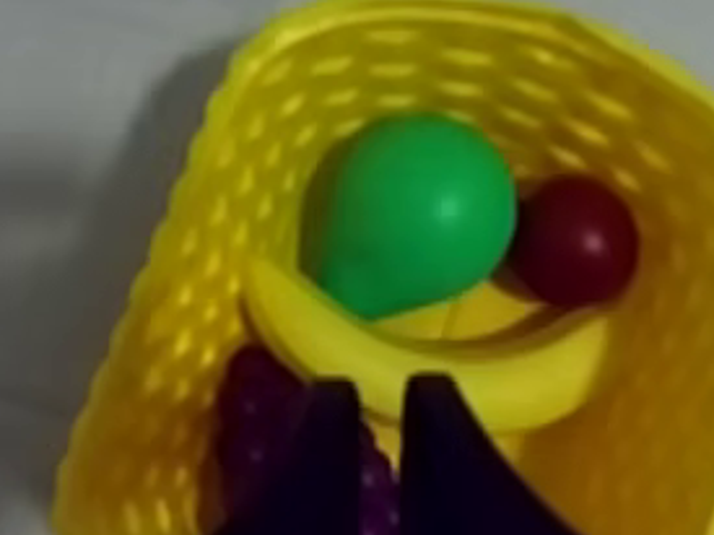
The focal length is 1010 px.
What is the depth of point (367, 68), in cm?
35.1
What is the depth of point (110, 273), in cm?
40.6
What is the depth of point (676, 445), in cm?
32.1
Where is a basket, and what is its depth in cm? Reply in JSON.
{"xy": [585, 102], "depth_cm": 35.1}
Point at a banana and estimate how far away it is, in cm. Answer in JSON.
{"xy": [525, 370], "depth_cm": 35.6}
